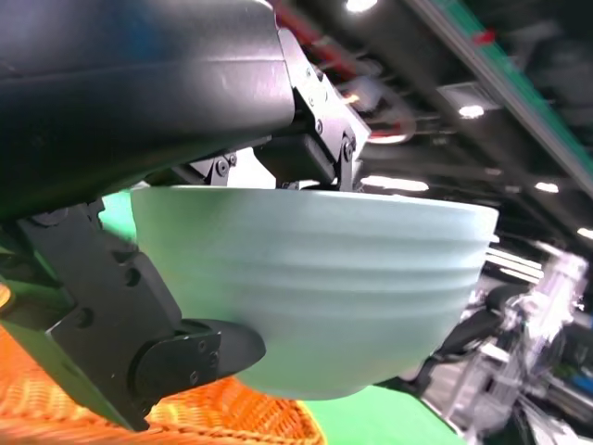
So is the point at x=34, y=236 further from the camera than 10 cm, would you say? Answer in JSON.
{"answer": false}
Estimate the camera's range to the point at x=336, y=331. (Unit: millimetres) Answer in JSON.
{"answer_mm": 147}
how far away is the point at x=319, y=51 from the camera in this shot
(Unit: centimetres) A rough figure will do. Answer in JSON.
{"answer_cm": 442}
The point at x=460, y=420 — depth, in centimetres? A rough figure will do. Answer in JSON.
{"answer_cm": 279}
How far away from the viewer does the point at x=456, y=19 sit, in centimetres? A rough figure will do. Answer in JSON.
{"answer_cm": 301}
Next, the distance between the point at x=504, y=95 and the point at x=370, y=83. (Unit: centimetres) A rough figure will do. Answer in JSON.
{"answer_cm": 164}
